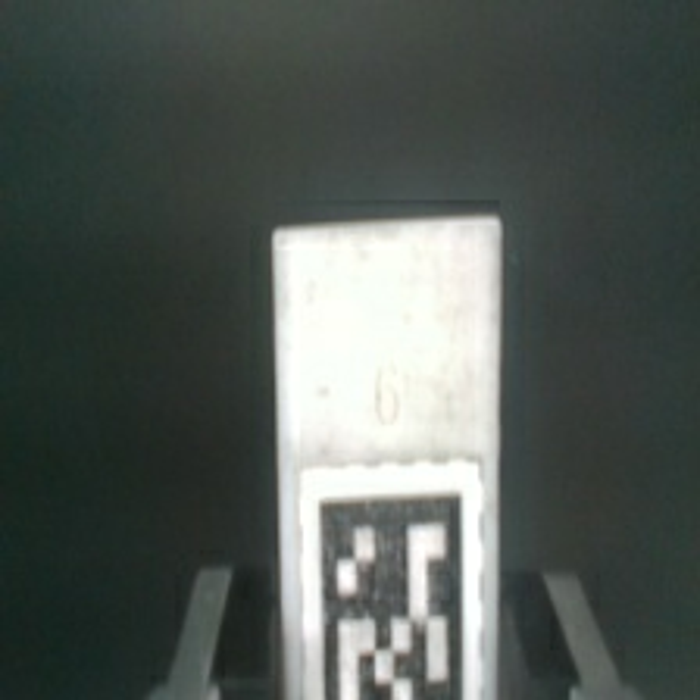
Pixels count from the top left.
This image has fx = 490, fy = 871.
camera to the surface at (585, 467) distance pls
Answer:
I'd say 11cm.
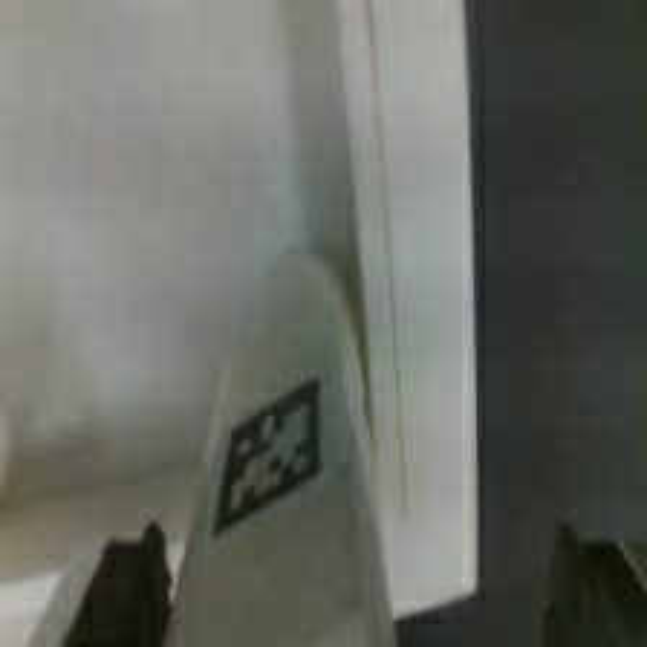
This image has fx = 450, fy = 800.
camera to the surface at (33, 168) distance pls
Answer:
I'd say 13cm.
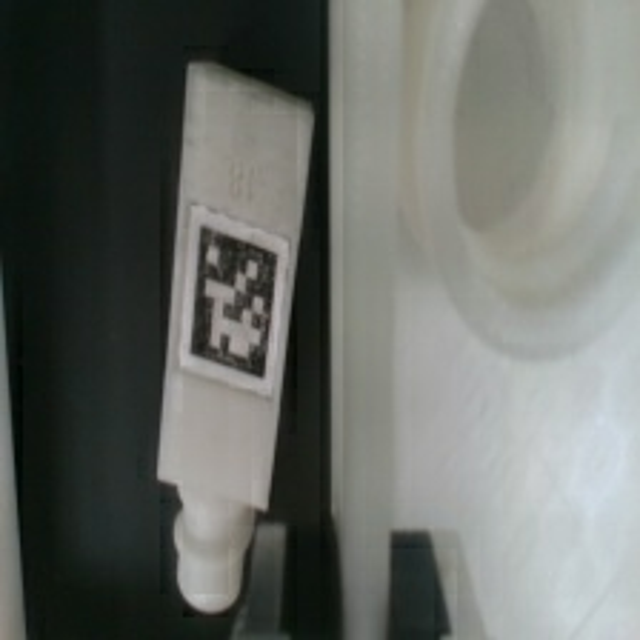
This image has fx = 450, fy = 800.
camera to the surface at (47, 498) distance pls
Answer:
I'd say 16cm.
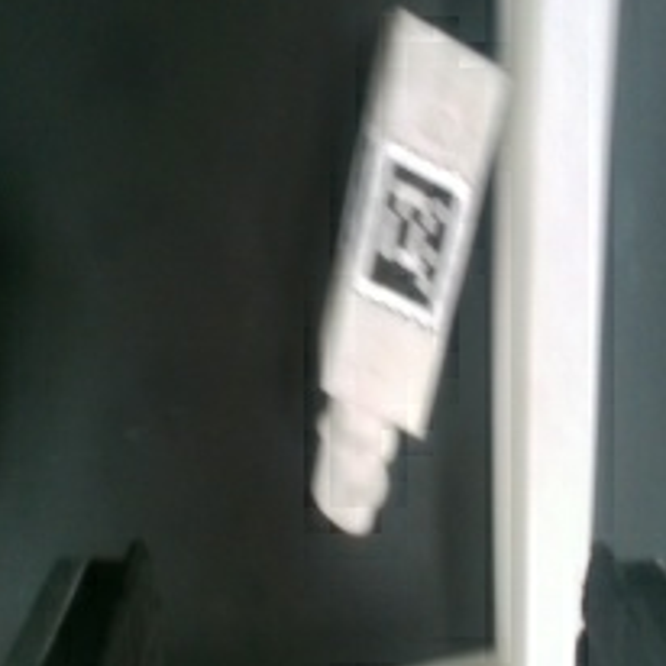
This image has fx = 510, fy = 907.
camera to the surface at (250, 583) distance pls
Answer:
I'd say 19cm.
